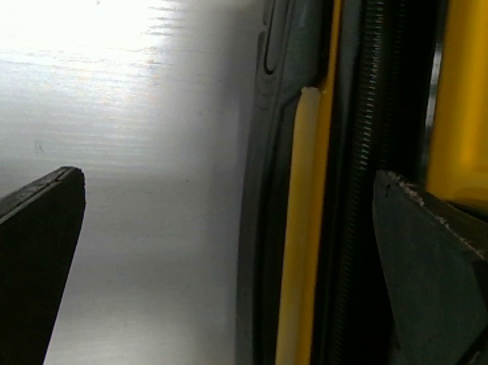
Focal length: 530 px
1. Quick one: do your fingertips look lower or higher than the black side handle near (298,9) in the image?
Lower
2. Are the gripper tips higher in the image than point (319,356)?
Yes
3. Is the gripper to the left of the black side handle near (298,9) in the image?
Yes
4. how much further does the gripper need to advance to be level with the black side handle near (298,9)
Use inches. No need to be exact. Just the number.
2
